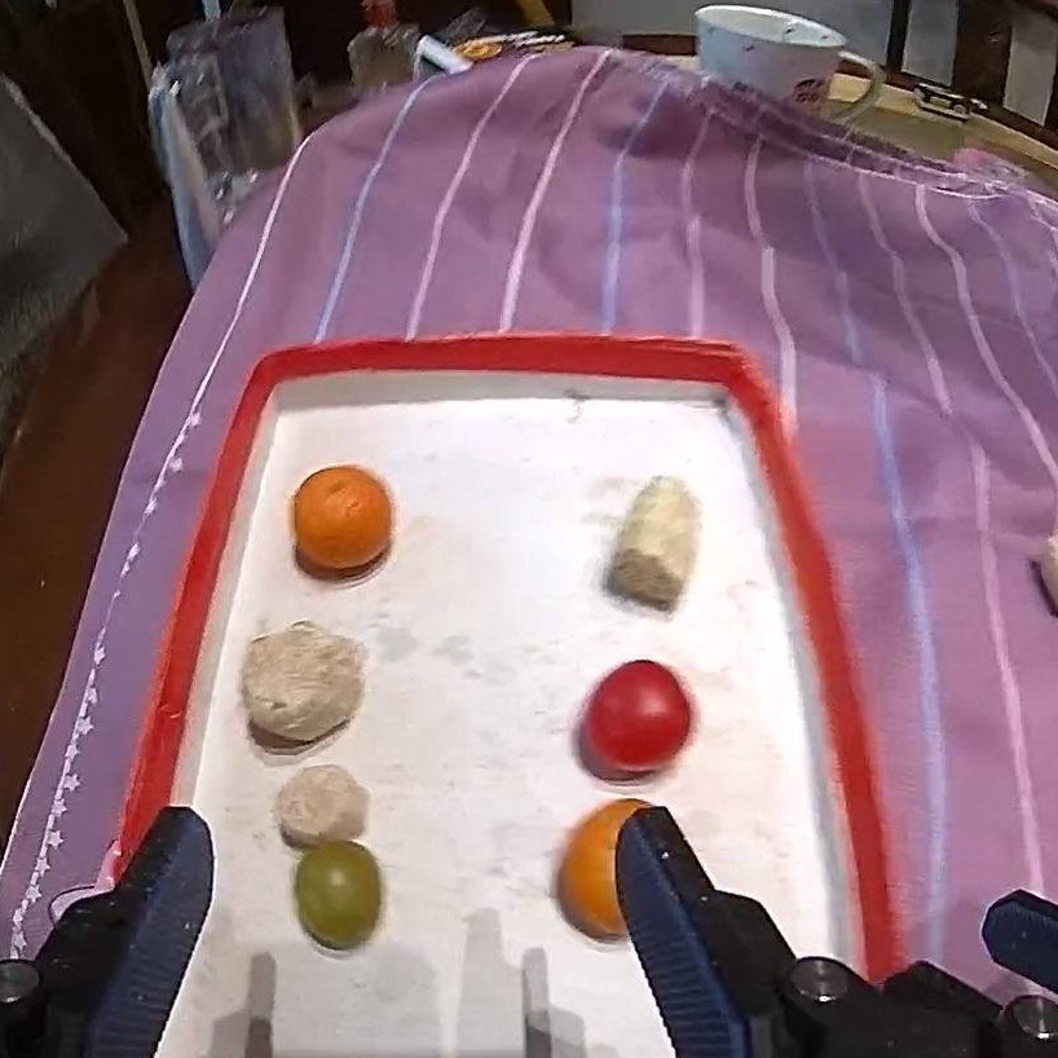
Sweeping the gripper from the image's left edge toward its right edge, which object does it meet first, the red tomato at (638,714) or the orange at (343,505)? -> the orange
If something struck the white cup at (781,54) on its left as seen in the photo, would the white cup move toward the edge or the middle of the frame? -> the edge
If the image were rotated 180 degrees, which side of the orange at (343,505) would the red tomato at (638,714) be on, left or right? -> left
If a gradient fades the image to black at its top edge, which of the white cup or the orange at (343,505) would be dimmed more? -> the white cup
